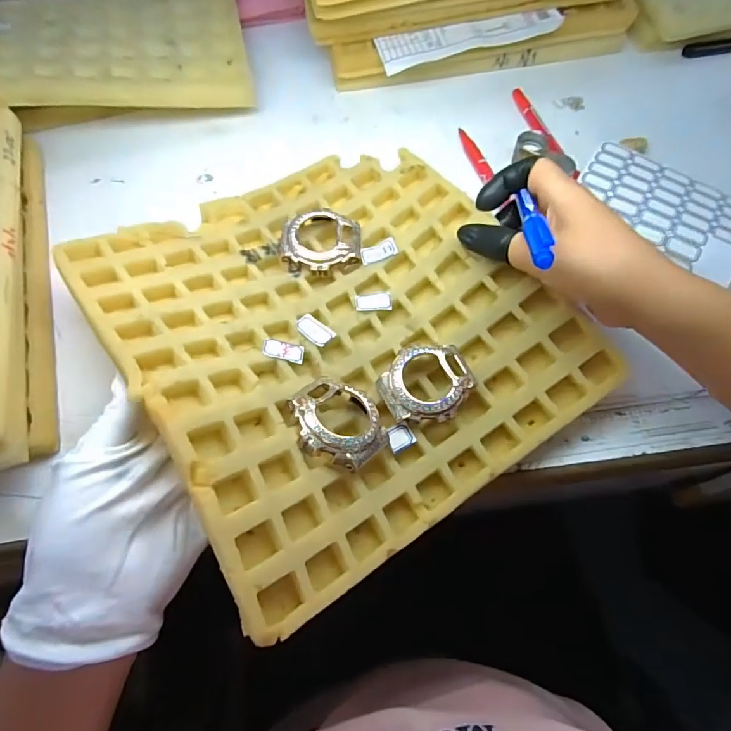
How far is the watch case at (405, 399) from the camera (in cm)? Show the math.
Edge pixels: (377, 383), (475, 383)
Real size ~ 5.7 cm
Size in the image = 475 - 377 = 98 px
Focal length ~ 490 px
Depth = focal length * real size / size in the image = 490 * 5.7 / 98 = 28.5 cm
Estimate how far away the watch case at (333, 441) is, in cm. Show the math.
Edge pixels: (297, 433), (386, 433)
Real size ~ 4.8 cm
Size in the image = 386 - 297 = 89 px
Depth = focal length * real size / size in the image = 490 * 4.8 / 89 = 26.4 cm
